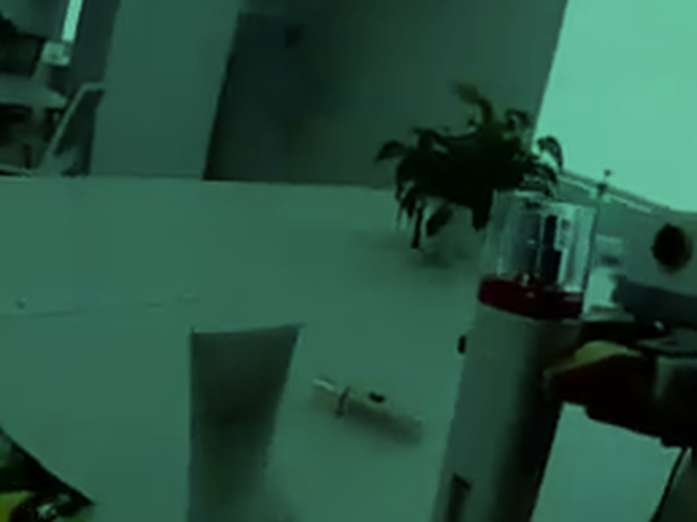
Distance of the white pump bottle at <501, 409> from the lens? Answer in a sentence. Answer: That's 0.218 meters.
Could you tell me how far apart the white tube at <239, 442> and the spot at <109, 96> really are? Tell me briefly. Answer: Somewhere around 2.890 meters.
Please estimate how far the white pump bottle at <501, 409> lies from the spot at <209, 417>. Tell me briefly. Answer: Straight line: 0.138 meters.
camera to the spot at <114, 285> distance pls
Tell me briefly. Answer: Depth: 0.700 meters.
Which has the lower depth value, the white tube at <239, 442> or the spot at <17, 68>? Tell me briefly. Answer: Should be the white tube at <239, 442>.
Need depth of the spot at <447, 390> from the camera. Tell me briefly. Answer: Roughly 0.647 meters.
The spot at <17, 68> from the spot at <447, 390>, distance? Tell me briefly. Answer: About 3.767 meters.
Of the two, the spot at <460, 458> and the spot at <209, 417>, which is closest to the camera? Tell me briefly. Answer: The spot at <460, 458>, by the look of it.
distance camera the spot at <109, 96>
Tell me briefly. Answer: Around 2.729 meters.
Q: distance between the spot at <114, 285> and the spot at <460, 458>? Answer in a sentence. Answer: It comes to 0.591 meters.
